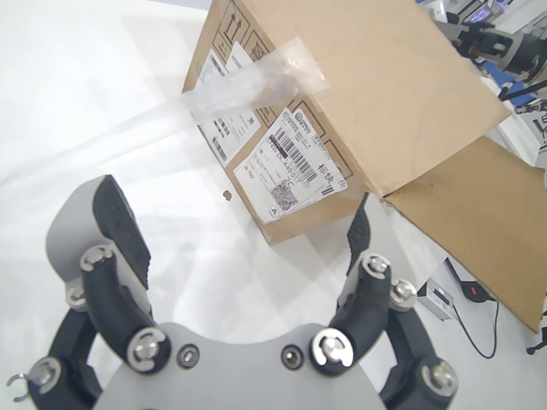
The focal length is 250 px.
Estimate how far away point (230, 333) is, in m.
0.24
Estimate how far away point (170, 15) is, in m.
0.40
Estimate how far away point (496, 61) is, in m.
0.31
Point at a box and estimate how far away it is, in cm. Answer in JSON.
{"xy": [490, 199], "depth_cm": 20.0}
